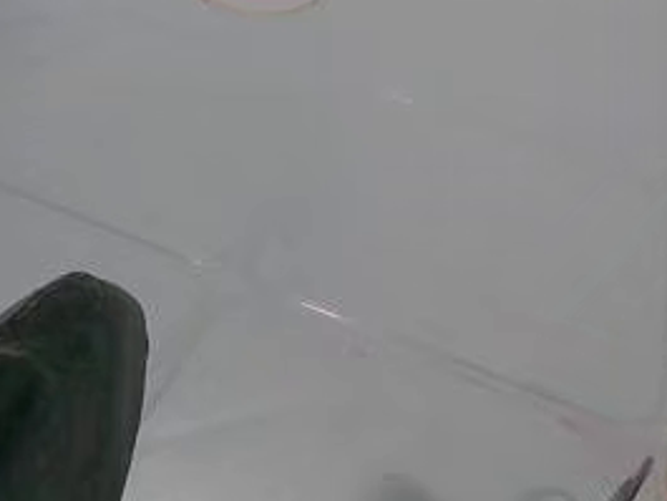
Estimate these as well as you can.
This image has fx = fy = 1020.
Guess how far the surface at (489, 273) is from the lens.
A) 376 mm
B) 260 mm
C) 180 mm
B
Tell me how far into the scene the surface at (388, 164) sits, measured from the camera.
A) 500 mm
B) 181 mm
C) 301 mm
C
Assess if the surface at (575, 54) is at a larger distance from the camera than the surface at (232, 147).
A) No
B) Yes
B
What's the camera depth reading for the surface at (79, 356)?
A) 39 mm
B) 84 mm
B
The surface at (403, 431) is how far from the camera?
A) 870 mm
B) 212 mm
C) 105 mm
D) 429 mm
B
How far into the scene is the surface at (184, 328), counting from the camera?
A) 434 mm
B) 127 mm
C) 235 mm
D) 802 mm
C
